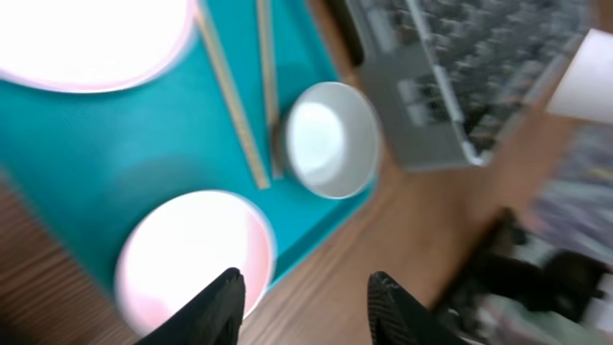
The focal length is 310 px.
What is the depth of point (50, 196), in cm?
22.9
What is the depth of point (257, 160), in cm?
31.6
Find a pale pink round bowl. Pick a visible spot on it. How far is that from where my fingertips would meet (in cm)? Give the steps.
Where the fingertips would meet: at (304, 283), depth ≈ 9.5 cm
Pale pink round bowl: at (203, 235), depth ≈ 28.9 cm
Ahead = object depth - fingertip depth = 28.9 - 9.5 = 19.4 cm
Right of the fingertips ≈ -9.6 cm
Down from the fingertips ≈ 2.4 cm
Distance = sqrt(ahead^2 + right^2 + down^2) = sqrt(19.4^2 + (-9.6)^2 + 2.4^2) = 21.8 cm
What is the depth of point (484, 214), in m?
0.564
